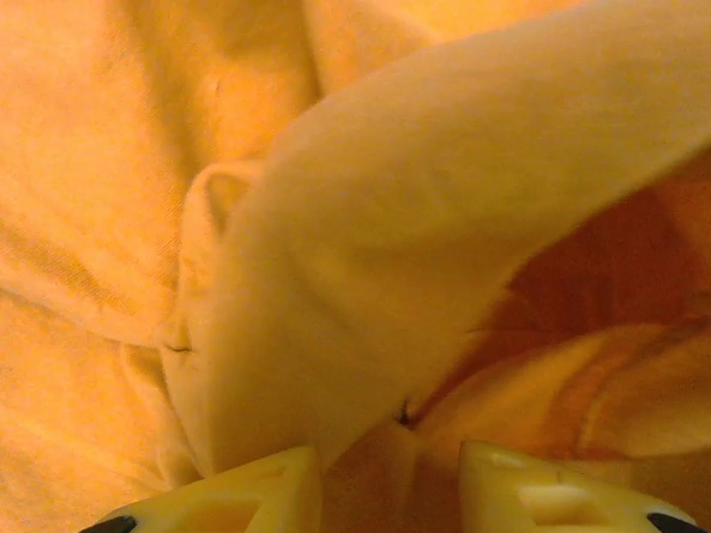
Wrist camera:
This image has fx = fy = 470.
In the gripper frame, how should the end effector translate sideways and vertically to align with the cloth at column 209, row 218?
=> left by 43 mm, then up by 39 mm
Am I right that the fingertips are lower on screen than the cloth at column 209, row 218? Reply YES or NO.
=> YES
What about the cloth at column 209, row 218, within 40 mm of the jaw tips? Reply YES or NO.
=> NO
